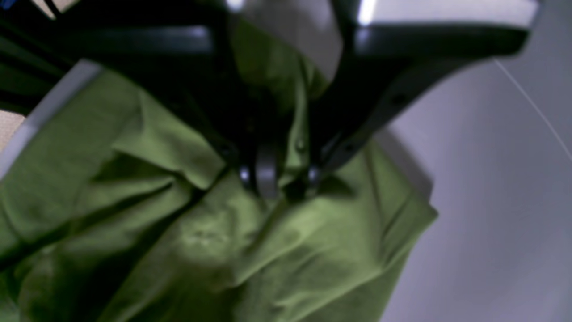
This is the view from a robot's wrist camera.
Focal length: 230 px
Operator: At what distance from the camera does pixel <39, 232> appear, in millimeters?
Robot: About 108 millimeters
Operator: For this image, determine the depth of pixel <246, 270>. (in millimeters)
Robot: About 120 millimeters
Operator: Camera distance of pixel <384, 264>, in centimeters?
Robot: About 12.8 centimeters
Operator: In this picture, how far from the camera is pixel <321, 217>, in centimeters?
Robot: About 12.3 centimeters
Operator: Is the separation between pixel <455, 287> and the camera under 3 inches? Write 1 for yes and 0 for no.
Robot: 0
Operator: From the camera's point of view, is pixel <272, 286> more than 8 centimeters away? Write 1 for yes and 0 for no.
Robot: 1
